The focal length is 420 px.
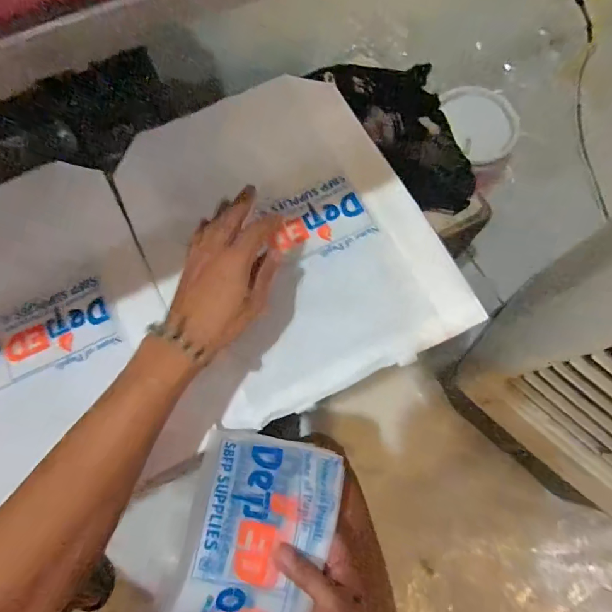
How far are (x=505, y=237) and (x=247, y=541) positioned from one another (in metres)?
0.954

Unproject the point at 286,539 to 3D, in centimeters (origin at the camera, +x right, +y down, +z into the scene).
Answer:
(-1.8, 21.1, 38.2)

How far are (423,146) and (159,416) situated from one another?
1.817 feet

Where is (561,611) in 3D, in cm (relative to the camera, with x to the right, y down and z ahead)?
(47.2, 56.5, 80.4)

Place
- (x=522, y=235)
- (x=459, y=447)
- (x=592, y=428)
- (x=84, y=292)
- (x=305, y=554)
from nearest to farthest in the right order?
(x=305, y=554)
(x=84, y=292)
(x=592, y=428)
(x=459, y=447)
(x=522, y=235)

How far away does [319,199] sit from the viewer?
0.544 metres

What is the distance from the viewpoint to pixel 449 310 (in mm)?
489

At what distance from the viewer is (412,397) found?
0.939 m

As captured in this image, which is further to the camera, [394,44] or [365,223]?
[394,44]

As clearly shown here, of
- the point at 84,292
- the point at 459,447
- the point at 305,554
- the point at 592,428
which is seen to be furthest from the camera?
the point at 459,447

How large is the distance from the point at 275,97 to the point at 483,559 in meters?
0.900

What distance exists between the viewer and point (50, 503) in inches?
11.43

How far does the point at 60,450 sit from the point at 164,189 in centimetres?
33.6

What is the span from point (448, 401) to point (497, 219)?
0.483 m

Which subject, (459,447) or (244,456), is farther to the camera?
(459,447)

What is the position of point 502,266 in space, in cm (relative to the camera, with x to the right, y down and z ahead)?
(47.5, -9.5, 105.0)

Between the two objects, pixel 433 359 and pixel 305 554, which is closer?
pixel 305 554

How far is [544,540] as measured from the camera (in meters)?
0.832

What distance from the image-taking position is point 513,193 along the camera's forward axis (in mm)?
1068

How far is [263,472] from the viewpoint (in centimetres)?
41.9

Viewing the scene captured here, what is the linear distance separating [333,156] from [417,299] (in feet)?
0.734

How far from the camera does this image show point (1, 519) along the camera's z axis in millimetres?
283

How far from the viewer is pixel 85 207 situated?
0.526 metres
